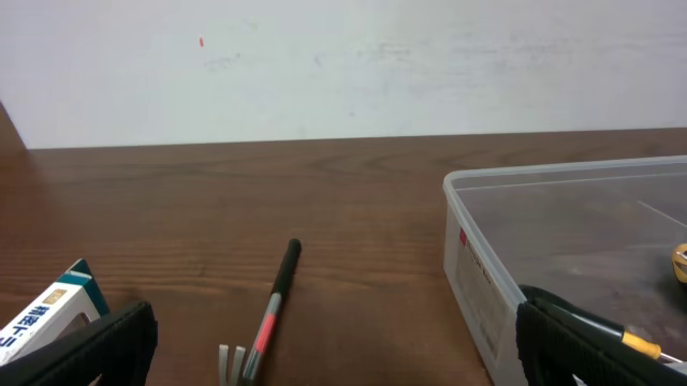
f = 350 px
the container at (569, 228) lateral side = Right.
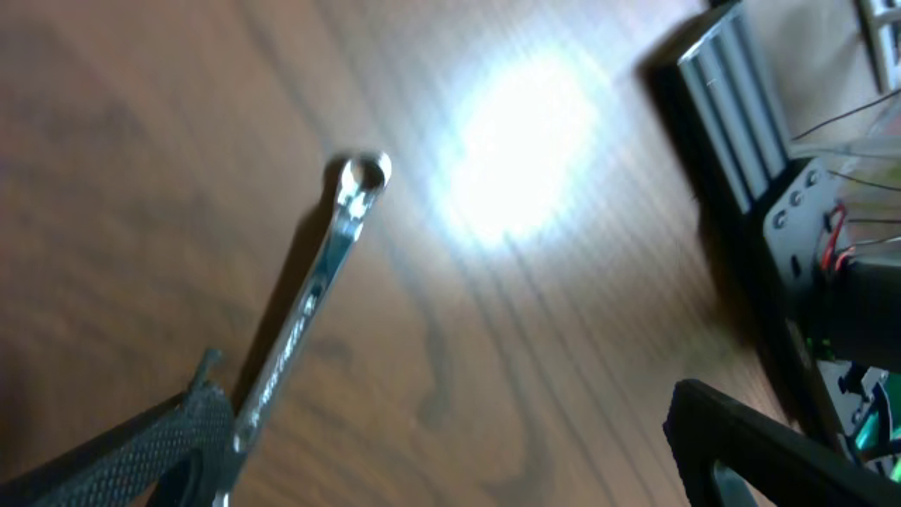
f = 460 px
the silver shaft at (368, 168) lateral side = Left.
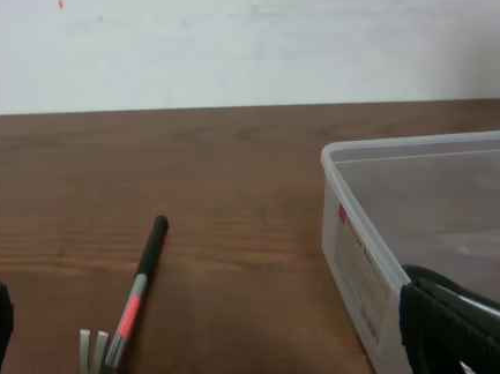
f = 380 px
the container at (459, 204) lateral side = Right.
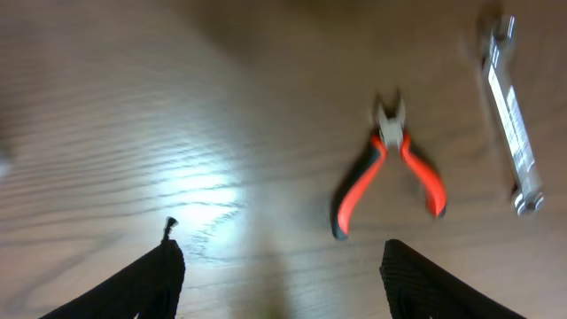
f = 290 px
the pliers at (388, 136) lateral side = Right.
